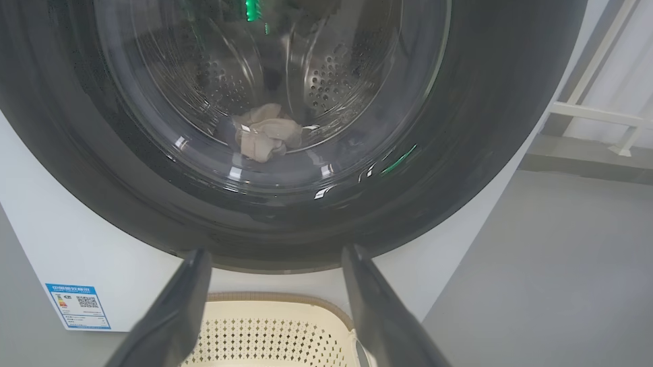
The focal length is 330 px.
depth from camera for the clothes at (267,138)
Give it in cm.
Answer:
Approximately 39.2 cm
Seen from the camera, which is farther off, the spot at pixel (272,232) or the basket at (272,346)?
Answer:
The basket at (272,346)
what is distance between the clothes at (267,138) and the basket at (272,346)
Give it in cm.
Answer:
Approximately 32.1 cm
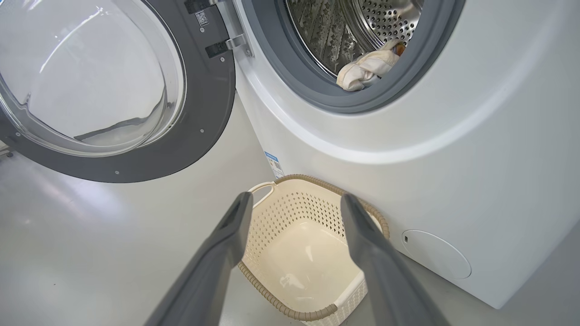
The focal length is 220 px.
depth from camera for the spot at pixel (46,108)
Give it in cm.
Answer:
Approximately 32.6 cm
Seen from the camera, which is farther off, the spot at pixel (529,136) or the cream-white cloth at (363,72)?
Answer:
The cream-white cloth at (363,72)
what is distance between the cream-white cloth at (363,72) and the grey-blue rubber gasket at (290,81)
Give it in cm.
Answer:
Approximately 12.2 cm
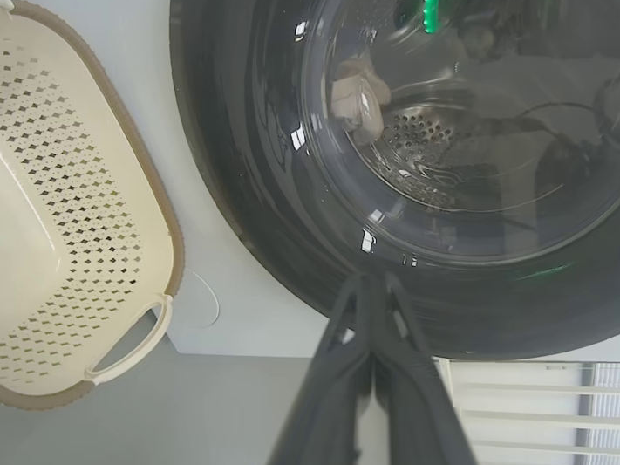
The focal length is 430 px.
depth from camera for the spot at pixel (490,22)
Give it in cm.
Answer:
Approximately 30.1 cm
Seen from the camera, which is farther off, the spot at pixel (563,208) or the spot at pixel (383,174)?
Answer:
The spot at pixel (383,174)
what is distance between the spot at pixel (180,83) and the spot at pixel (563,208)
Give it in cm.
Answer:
Approximately 33.6 cm
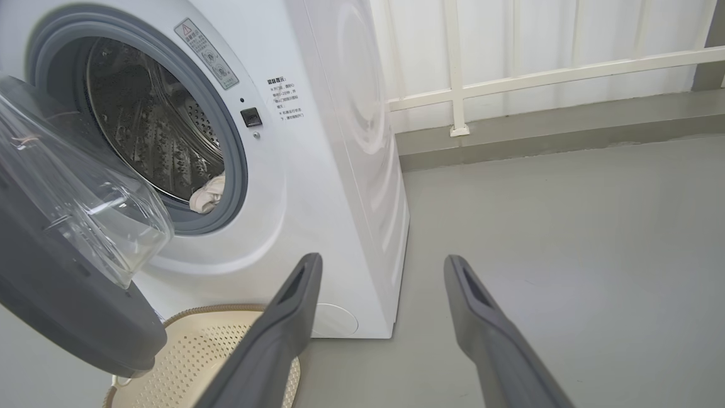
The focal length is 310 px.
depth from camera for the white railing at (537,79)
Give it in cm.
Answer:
Approximately 97.2 cm
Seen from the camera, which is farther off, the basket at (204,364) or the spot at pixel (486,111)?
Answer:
The spot at pixel (486,111)
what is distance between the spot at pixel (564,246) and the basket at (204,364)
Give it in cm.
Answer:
Approximately 80.9 cm
